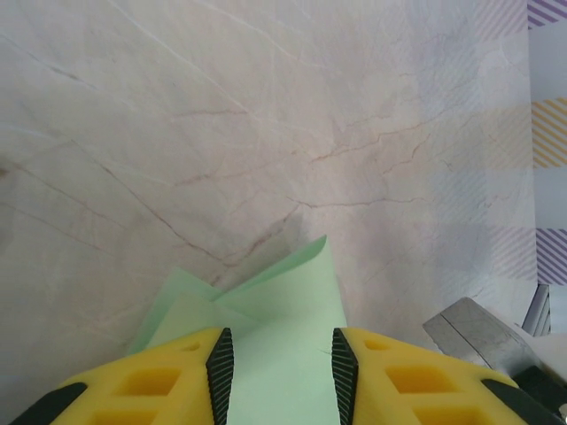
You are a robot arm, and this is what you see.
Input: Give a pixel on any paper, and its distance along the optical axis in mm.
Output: (282, 306), 111 mm
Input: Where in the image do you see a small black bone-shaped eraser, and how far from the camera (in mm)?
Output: Not visible.
